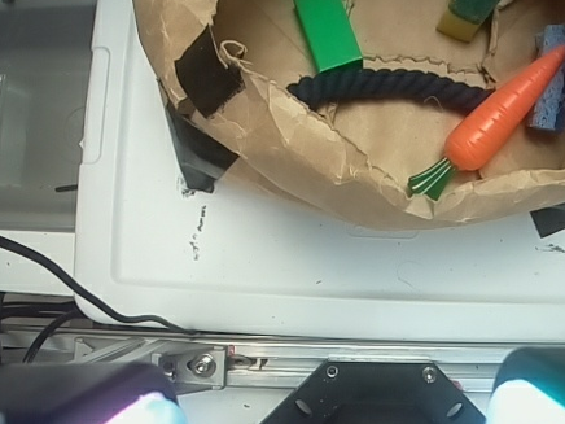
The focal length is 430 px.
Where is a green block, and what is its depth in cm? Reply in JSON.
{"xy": [327, 27], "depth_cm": 27.2}
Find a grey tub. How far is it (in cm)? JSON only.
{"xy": [4, 130], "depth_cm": 37.1}
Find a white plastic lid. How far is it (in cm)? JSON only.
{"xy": [380, 270], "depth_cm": 28.2}
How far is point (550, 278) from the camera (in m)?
0.280
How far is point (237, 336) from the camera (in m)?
0.285
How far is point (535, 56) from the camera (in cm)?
28.2
